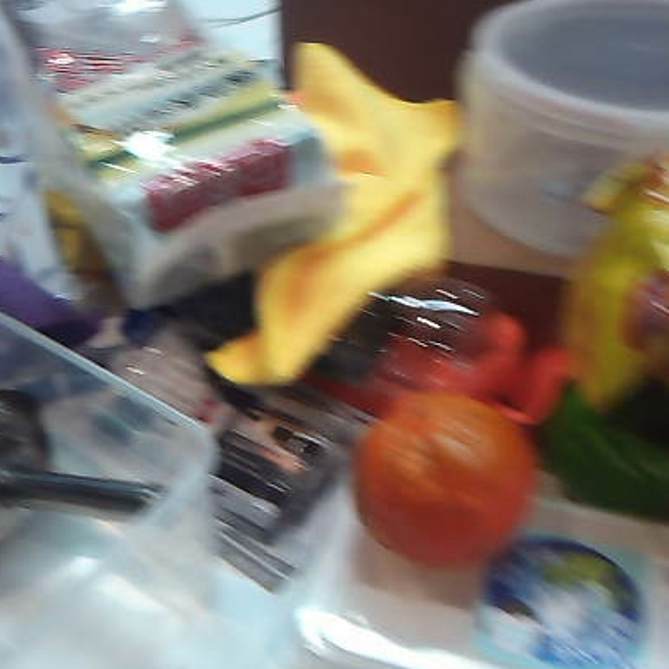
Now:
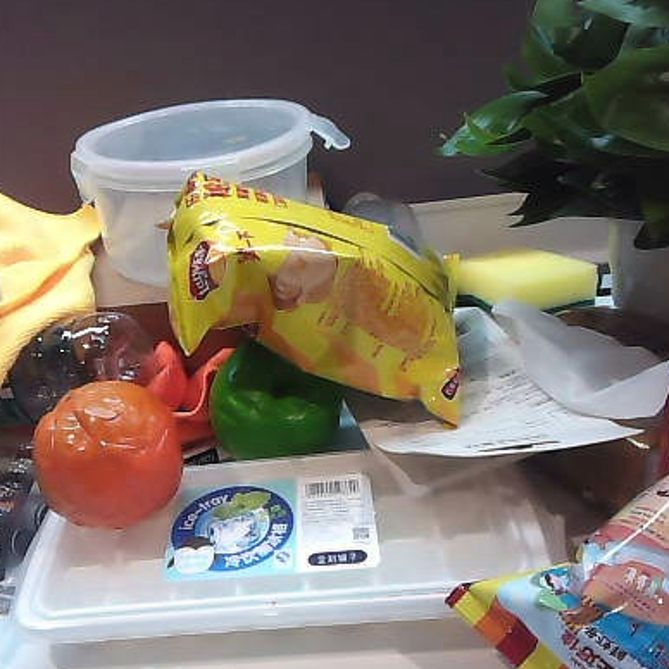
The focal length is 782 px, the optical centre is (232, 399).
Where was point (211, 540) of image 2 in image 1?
[534, 611]
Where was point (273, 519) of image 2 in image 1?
[618, 608]
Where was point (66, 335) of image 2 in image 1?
[408, 301]
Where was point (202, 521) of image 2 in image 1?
[525, 578]
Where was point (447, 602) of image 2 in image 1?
out of view
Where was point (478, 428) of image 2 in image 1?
out of view
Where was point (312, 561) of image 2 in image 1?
out of view
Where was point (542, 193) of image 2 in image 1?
out of view
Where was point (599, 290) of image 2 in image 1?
out of view
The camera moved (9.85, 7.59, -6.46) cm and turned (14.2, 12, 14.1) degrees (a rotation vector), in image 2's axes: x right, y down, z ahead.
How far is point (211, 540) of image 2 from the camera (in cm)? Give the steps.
Match in image 1: (534, 611)
Lens distortion: small
Corrected for the turn = (534, 611) rotated by (-14.2, -12, -14.1) degrees = (443, 749)
Disparity in x = 443 - 211 = 232 px
Pixels from centre = 443 - 232 = 211 px
Depth = (focal length * move right - pixels from centre * move ahead) / disparity = (782 * 9.85 - 211 * (-6.46)) / 232 = (7702.7 - (-1363.06)) / 232 = 9065.76 / 232 = 39.1 cm
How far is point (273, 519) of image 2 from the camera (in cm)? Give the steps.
Match in image 1: (618, 608)
Lens distortion: small
Corrected for the turn = (618, 608) rotated by (-14.2, -12, -14.1) degrees = (516, 719)
Disparity in x = 516 - 273 = 243 px
Pixels from centre = 516 - 232 = 284 px
Depth = (focal length * move right - pixels from centre * move ahead) / disparity = (782 * 9.85 - 284 * (-6.46)) / 243 = (7702.7 - (-1834.64)) / 243 = 9537.34 / 243 = 39.2 cm
